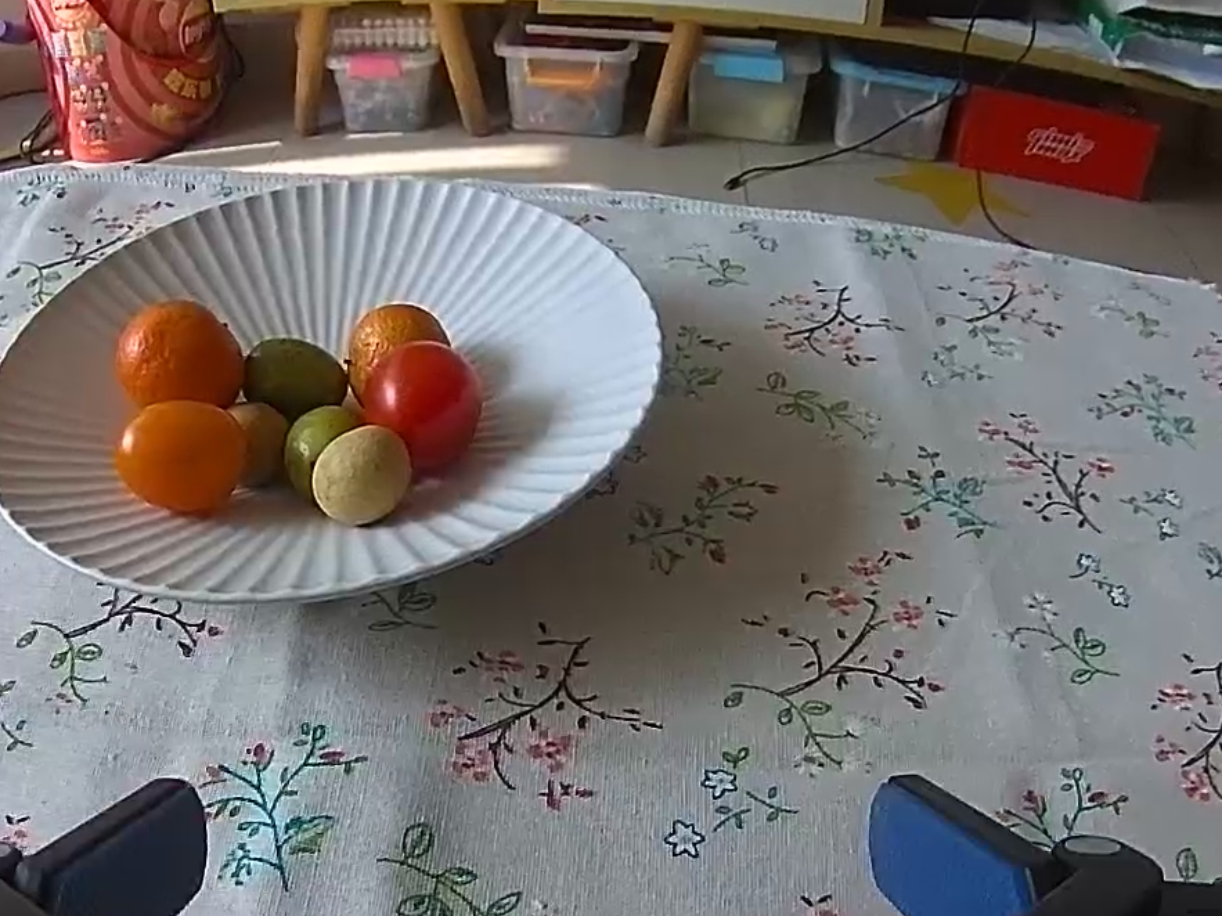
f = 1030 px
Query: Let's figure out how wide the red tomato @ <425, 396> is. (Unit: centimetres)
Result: Approximately 3.4 centimetres.
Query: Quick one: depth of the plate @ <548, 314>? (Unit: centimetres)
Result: Its depth is about 32.6 centimetres.
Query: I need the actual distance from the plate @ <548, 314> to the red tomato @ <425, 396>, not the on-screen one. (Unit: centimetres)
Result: Estimated: 7.0 centimetres.
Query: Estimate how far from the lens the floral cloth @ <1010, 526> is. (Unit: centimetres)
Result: Estimated at 30.4 centimetres.
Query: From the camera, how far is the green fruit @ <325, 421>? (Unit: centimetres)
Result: About 28.6 centimetres from the camera.
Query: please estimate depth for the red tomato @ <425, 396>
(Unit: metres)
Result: It's roughly 0.274 metres from the lens.
